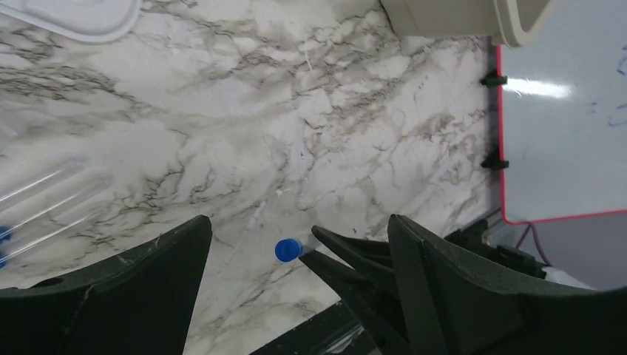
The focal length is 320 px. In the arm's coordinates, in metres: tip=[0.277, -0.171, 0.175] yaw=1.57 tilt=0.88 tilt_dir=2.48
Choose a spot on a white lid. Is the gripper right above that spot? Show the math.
White lid: pixel (92, 21)
Going straight down, the gripper lands at: (194, 170)
Gap right in the image: about -0.062 m
Gap up in the image: about 0.107 m
Image right, in the arm's axes = (cos(yaw), sin(yaw)) = (cos(1.57), sin(1.57)) = (0.001, 1.000)
Image up, in the arm's axes = (-sin(yaw), cos(yaw)) = (-1.000, 0.001)
Move = gap right * image right + gap up * image up = -0.062 * (0.001, 1.000) + 0.107 * (-1.000, 0.001) = (-0.107, -0.062) m
New position = tip + move = (0.277, -0.171) + (-0.107, -0.062) = (0.170, -0.233) m
Length of the move = sqrt((-0.107)^2 + (-0.062)^2) = 0.124 m
Lined up (within 0.02 m)? 0.124 >= 0.02, so no
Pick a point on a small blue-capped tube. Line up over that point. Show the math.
Small blue-capped tube: pixel (293, 248)
Going straight down, the gripper lands at: (194, 170)
Gap right in the image: about 0.013 m
Gap up in the image: about -0.026 m
Image right, in the arm's axes = (cos(yaw), sin(yaw)) = (cos(1.57), sin(1.57)) = (0.001, 1.000)
Image up, in the arm's axes = (-sin(yaw), cos(yaw)) = (-1.000, 0.001)
Move = gap right * image right + gap up * image up = 0.013 * (0.001, 1.000) + (-0.026) * (-1.000, 0.001) = (0.026, 0.013) m
New position = tip + move = (0.277, -0.171) + (0.026, 0.013) = (0.303, -0.158) m
Length of the move = sqrt(0.026^2 + 0.013^2) = 0.029 m
Lined up before moving (within 0.02 m)? 0.029 >= 0.02, so no
